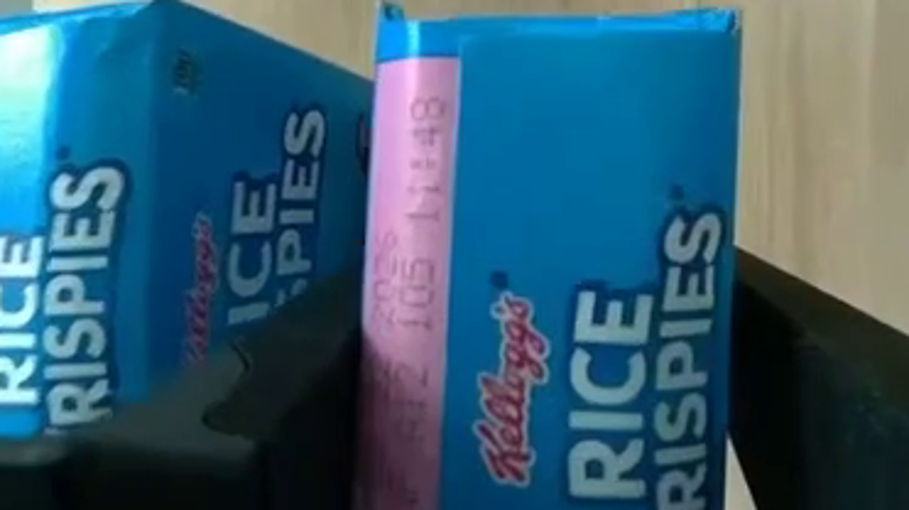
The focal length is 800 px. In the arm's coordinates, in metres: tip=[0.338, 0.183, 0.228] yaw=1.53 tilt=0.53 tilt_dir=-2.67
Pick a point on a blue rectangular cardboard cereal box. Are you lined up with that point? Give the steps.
Blue rectangular cardboard cereal box: at (554, 307)
Going straight down, the gripper lands at: (561, 282)
Gap right in the image ≈ 0.006 m
Gap up in the image ≈ 0.000 m
Image right, in the arm's axes = (cos(yaw), sin(yaw)) = (cos(1.53), sin(1.53)) = (0.041, 0.999)
Image up, in the arm's axes = (-sin(yaw), cos(yaw)) = (-0.999, 0.041)
Move = gap right * image right + gap up * image up = 0.006 * (0.041, 0.999) + 0.000 * (-0.999, 0.041) = (0.000, 0.006) m
Target = tip + move = (0.338, 0.183) + (0.000, 0.006) = (0.338, 0.189) m
Distance to move = sqrt(0.000^2 + 0.006^2) = 0.006 m
Lined up (within 0.02 m)? 0.006 < 0.02, so yes
